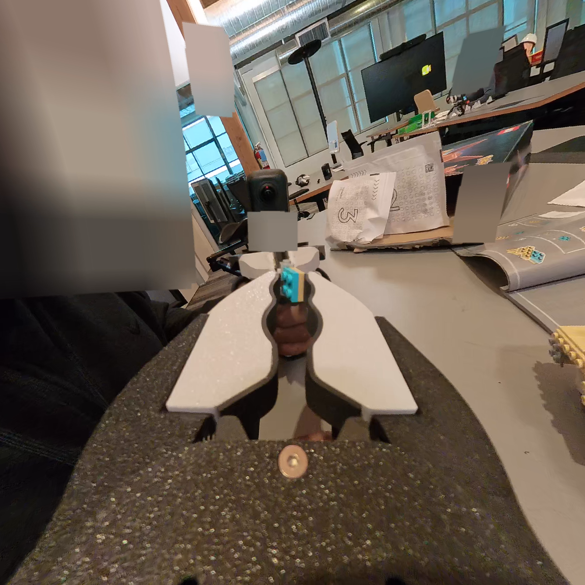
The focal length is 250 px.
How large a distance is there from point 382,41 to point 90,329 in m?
7.041

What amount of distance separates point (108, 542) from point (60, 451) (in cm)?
15.2

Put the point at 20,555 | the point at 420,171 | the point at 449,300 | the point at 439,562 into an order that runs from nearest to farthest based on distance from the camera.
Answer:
1. the point at 439,562
2. the point at 20,555
3. the point at 449,300
4. the point at 420,171

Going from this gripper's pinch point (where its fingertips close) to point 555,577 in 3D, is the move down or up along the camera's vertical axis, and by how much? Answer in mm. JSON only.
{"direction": "down", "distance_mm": 56}

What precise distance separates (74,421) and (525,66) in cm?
545.9

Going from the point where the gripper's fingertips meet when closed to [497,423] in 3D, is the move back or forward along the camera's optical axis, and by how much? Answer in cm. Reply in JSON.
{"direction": "forward", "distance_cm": 1.8}

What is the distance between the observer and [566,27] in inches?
93.15

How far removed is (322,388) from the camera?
0.069 meters

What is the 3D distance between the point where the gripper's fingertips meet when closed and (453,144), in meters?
0.633

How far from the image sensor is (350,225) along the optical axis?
46.7 cm

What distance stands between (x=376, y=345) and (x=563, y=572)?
14.3 centimetres

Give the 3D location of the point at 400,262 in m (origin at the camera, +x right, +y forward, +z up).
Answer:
(0.164, 0.374, 0.046)

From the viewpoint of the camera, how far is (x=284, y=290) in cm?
13.4

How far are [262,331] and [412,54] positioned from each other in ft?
20.342

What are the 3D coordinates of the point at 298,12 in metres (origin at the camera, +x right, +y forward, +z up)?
(0.089, 3.688, 4.201)

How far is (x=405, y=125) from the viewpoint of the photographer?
3.589 meters

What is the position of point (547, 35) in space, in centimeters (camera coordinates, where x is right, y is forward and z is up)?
(259.3, 250.0, 261.8)

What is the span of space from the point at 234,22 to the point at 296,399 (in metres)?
5.104

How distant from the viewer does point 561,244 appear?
0.732 feet

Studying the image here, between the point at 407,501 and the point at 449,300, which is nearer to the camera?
the point at 407,501

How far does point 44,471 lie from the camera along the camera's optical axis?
131mm

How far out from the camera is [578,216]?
0.263 meters

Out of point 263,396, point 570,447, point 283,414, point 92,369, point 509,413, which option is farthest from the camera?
point 283,414

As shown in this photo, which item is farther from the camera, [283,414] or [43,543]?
[283,414]

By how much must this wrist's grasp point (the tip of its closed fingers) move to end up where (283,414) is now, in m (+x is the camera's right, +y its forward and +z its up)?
(-0.008, 0.086, -0.124)

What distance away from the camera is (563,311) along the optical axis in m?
0.203

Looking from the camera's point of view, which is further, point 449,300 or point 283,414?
point 449,300
